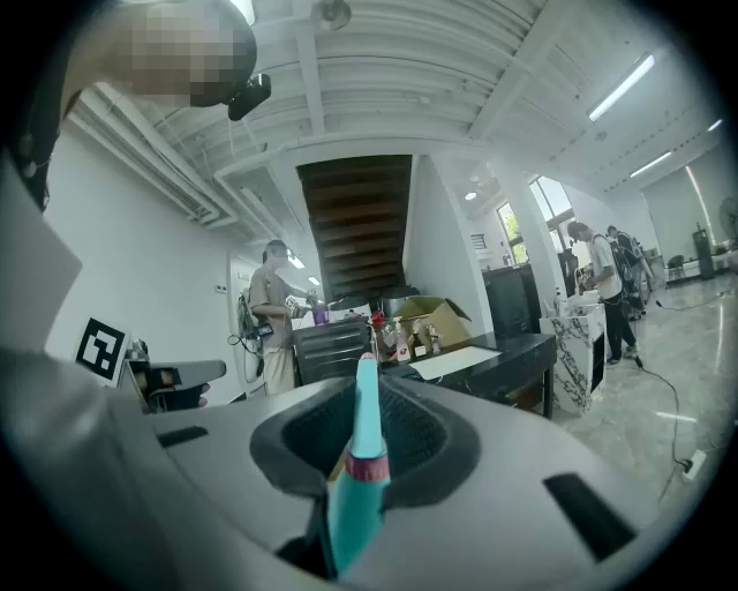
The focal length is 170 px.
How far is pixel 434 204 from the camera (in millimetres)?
1669

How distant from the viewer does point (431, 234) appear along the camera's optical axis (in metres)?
1.852

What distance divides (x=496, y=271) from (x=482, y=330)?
0.597 m

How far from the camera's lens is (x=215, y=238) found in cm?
176.0

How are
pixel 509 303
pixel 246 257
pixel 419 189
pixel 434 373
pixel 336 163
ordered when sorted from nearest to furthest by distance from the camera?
pixel 434 373, pixel 509 303, pixel 336 163, pixel 419 189, pixel 246 257

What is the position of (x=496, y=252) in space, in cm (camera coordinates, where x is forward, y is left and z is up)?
(285.0, -246.4, 79.2)

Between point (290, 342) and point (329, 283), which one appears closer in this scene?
point (290, 342)

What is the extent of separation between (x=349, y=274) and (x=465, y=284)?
1837 mm

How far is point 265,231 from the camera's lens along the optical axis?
7.526 feet

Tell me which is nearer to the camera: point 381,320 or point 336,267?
point 381,320

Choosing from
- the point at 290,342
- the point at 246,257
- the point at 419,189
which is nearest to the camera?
the point at 290,342

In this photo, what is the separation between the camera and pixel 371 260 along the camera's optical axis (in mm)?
2669

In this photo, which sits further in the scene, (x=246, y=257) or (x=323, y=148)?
(x=246, y=257)

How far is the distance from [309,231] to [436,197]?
1.917 metres

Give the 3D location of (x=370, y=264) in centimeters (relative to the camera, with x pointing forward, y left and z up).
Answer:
(269.5, -3.8, 44.7)

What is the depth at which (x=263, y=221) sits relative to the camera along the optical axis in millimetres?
1987

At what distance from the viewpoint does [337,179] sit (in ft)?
5.657

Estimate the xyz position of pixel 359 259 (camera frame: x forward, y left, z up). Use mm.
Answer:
(2652, 141, 531)

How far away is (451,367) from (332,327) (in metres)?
0.754

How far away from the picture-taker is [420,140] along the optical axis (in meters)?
1.300

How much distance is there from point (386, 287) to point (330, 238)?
1.346 meters

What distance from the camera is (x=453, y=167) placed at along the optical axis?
1.818 meters

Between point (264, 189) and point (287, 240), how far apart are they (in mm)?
1101
